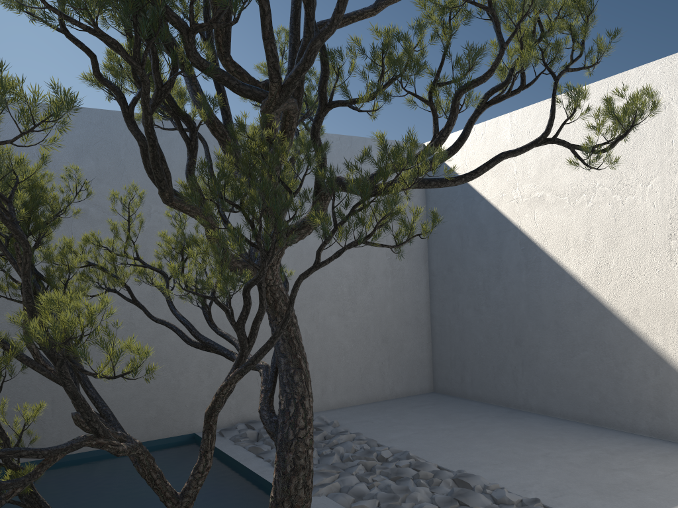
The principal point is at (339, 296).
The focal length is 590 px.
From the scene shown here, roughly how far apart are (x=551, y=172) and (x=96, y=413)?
422 cm

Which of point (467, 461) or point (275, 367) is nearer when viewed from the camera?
point (275, 367)

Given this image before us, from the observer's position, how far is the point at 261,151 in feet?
5.76

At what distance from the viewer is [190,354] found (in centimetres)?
511

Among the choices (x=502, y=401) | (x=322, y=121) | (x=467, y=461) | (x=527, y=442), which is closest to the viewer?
(x=322, y=121)

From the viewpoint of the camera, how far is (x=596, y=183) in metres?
4.66

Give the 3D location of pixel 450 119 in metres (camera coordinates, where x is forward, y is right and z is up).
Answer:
(1.71, 0.33, 0.52)

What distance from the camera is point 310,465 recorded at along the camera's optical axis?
7.53 ft

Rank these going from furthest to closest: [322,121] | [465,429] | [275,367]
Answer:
[465,429]
[275,367]
[322,121]

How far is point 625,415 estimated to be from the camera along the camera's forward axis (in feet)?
14.9

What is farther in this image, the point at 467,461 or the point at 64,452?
the point at 467,461

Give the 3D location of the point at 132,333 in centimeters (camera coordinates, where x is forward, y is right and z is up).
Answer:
(487, -171, -30)

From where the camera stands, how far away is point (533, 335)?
5270mm

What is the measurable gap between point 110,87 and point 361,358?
4.49 metres

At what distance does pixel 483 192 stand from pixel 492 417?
7.06ft

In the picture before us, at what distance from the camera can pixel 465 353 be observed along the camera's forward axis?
6048 mm

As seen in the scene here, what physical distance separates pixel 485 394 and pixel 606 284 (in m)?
1.74

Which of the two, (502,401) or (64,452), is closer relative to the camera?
(64,452)

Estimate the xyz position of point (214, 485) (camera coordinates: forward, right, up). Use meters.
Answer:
(3.88, -0.83, -1.26)

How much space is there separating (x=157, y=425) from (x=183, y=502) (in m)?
3.06

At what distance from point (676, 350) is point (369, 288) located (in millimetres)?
2865

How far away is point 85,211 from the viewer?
468 cm

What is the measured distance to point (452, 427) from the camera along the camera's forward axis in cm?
492
